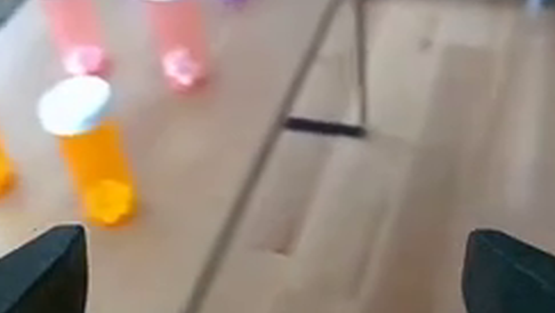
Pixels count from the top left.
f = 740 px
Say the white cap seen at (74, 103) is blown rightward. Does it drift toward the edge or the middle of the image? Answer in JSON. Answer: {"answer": "the middle"}
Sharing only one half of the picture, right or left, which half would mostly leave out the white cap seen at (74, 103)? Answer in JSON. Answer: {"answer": "right"}
